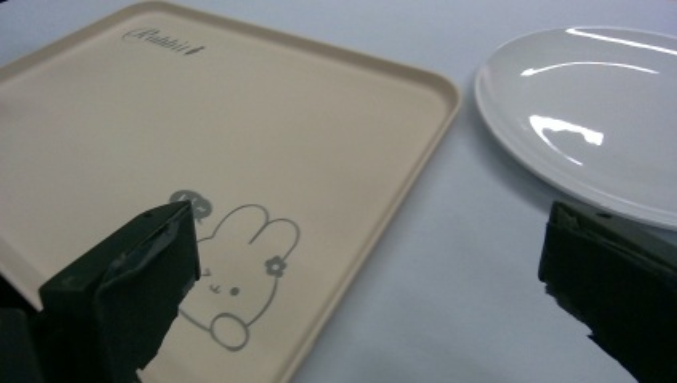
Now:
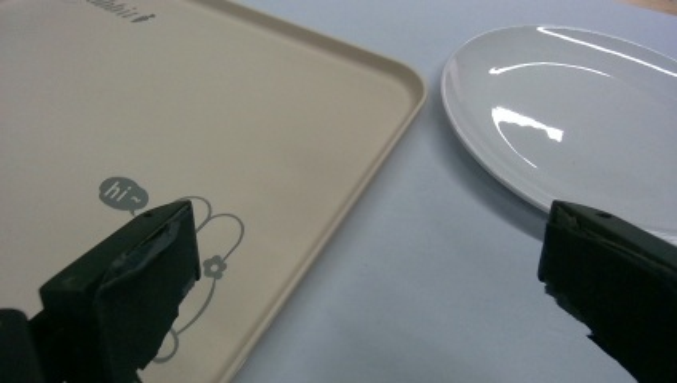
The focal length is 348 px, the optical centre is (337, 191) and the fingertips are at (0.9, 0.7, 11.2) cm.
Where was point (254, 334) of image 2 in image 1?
[317, 324]
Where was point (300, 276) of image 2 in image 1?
[355, 272]
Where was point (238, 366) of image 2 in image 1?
[300, 361]
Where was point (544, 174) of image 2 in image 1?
[588, 169]
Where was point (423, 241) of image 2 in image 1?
[468, 238]
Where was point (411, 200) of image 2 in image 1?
[453, 199]
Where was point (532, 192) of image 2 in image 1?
[577, 187]
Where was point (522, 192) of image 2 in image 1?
[565, 186]
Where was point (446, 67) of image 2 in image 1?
[478, 73]
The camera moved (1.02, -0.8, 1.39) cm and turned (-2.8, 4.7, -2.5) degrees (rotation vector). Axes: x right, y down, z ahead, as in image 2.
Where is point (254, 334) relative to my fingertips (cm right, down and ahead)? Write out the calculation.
Same point in image 1: (317, 324)
Lens distortion: small
With the camera's turn undone = (317, 324) rotated by (2.8, -4.7, 2.5) degrees = (283, 304)
Disparity in y = 304 - 334 = -30 px
Pixels from centre = 304 - 191 = 113 px
Depth = (focal length * move down - pixels from centre * move ahead) / disparity = (348 * (-0.8) - 113 * 1.39) / (-30) = (-278.4 - 157.07) / (-30) = -435.47 / (-30) = 14.5 cm
Right of the camera = (x - centre x) * depth / focal length = (254 - 337) * 14.5 / 348 = -3.5 cm
Down from the camera = (y - centre y) * depth / focal length = (334 - 191) * 14.5 / 348 = 6.0 cm
From the fingertips = (right, down, depth) - fingertips = (-3.5, 6.0, 14.5) - (0.9, 0.7, 11.2) = (-4.4, 5.3, 3.3) cm
Is that point where the fingertips would close? no
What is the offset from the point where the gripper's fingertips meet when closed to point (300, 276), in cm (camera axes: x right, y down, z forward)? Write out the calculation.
Same point in image 1: (355, 272)
Lens distortion: small
With the camera's turn undone = (355, 272) rotated by (2.8, -4.7, 2.5) degrees = (323, 254)
Disparity in x = 323 - 300 = 23 px
Pixels from centre = 323 - 337 = -14 px
Depth = (focal length * move right - pixels from centre * move ahead) / disparity = (348 * 1.02 - (-14) * 1.39) / 23 = (354.96 - (-19.46)) / 23 = 374.42 / 23 = 16.3 cm
Right of the camera = (x - centre x) * depth / focal length = (300 - 337) * 16.3 / 348 = -1.7 cm
Down from the camera = (y - centre y) * depth / focal length = (276 - 191) * 16.3 / 348 = 4.0 cm
From the fingertips = (right, down, depth) - fingertips = (-1.7, 4.0, 16.3) - (0.9, 0.7, 11.2) = (-2.6, 3.3, 5.1) cm
Is that point where the fingertips would close? no
